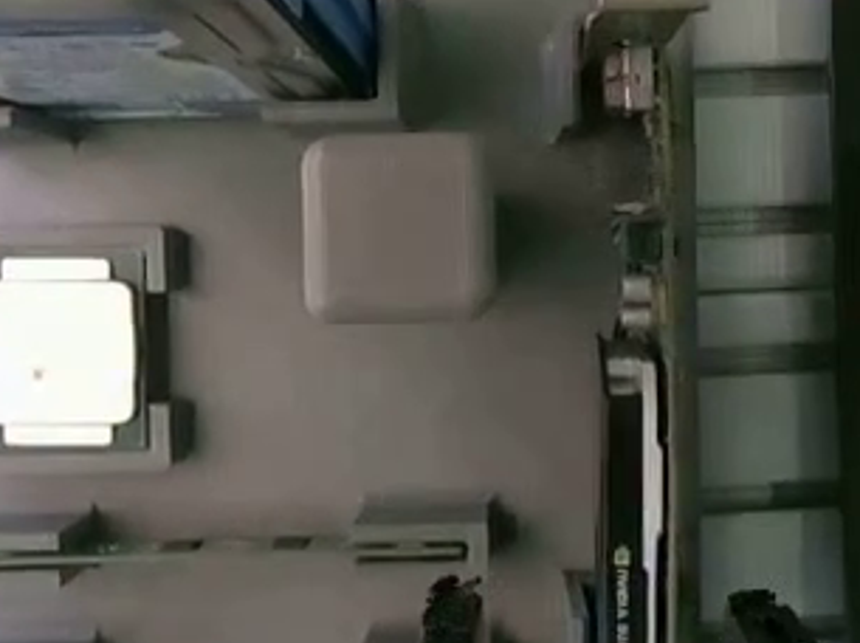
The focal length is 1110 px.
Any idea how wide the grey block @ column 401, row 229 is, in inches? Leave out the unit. 1
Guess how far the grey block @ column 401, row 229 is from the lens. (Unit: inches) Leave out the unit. 7
